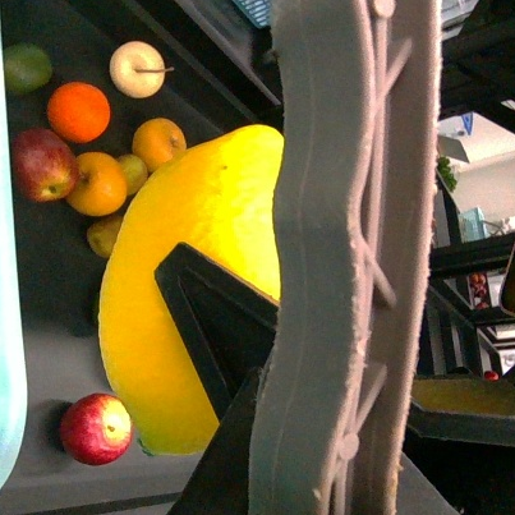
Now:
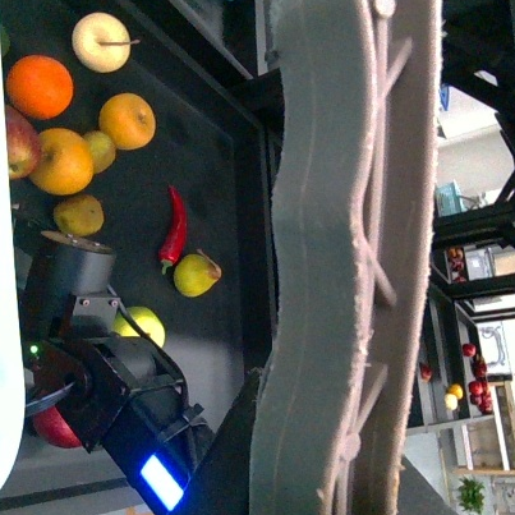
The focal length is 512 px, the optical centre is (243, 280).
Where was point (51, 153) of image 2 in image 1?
[88, 176]
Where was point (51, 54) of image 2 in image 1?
[90, 81]
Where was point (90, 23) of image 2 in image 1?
[127, 51]
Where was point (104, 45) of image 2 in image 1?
[139, 72]
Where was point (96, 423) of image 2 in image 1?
moved
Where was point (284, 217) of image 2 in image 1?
moved
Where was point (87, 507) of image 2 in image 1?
out of view
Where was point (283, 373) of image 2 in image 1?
on the gripper
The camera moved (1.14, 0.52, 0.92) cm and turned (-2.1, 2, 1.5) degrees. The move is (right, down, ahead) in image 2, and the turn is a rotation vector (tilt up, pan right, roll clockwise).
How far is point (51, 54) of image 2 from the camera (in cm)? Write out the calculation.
In image 1: (90, 81)
Lens distortion: small
With the camera's turn undone = (90, 81) rotated by (2.1, -2, -1.5) degrees = (62, 61)
Parallax in x = 62 − 51 = 11 px
Pixels from centre = 62 − 243 = -181 px
Depth = (focal length × move right − pixels from centre × move ahead) ÷ parallax = (512 × 1.14 − (-181) × 0.92) ÷ 11 = (583.68 − (-166.52)) ÷ 11 = 750.2 ÷ 11 = 68.2 cm
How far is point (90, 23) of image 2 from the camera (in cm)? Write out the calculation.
In image 1: (127, 51)
Lens distortion: small
With the camera's turn undone = (127, 51) rotated by (2.1, -2, -1.5) degrees = (99, 29)
Parallax in x = 99 − 90 = 9 px, too small to triangulate
Depth by eye ≈ 69.8 cm
